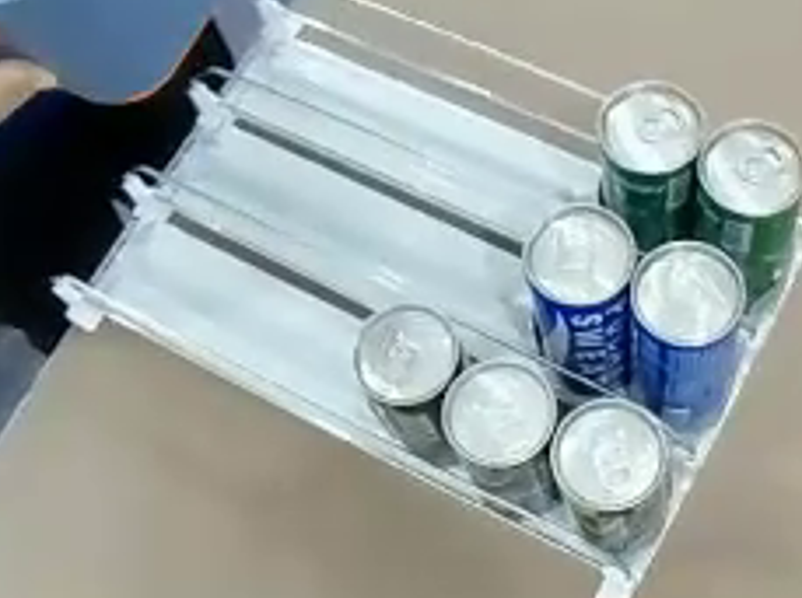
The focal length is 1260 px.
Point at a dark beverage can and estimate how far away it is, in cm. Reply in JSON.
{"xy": [614, 459], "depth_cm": 55.5}
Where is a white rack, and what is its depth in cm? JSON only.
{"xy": [358, 180], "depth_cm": 76.1}
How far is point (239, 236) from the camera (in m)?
0.757
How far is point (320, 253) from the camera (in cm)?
74.6
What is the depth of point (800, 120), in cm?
74.2
